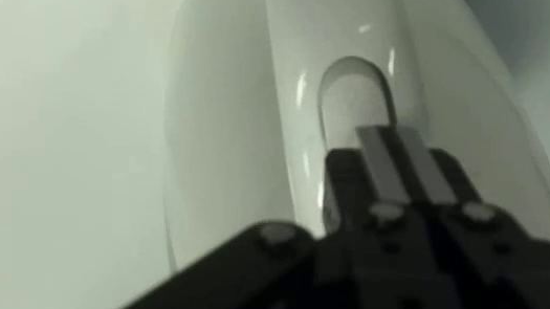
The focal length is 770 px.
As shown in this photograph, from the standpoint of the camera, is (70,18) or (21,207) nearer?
(70,18)

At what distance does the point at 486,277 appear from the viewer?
0.117m

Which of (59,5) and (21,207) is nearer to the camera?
(59,5)

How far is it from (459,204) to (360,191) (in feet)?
0.061

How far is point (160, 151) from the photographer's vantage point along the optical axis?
44.3 centimetres

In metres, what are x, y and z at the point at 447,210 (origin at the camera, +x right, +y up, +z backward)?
(0.030, -0.010, -0.136)

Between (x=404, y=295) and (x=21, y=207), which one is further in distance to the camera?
(x=21, y=207)

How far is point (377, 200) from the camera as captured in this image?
140 mm

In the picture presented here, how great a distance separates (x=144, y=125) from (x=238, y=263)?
32.8 centimetres

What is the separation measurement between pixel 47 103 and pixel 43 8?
0.183 feet

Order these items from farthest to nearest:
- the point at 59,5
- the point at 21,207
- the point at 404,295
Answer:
the point at 21,207 > the point at 59,5 > the point at 404,295

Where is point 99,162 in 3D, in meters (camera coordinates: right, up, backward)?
(-0.102, -0.005, -0.445)

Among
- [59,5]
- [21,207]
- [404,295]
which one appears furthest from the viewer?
[21,207]

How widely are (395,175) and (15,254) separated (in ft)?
1.246

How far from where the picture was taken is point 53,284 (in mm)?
488

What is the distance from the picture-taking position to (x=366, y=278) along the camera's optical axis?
0.357ft

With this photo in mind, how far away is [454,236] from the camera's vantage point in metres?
0.128

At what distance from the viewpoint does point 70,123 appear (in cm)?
43.1

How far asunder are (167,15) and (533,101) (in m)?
0.205

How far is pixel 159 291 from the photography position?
10.8cm

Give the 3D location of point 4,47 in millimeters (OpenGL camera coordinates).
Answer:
(-146, 58, -407)

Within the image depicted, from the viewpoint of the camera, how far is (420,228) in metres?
0.129
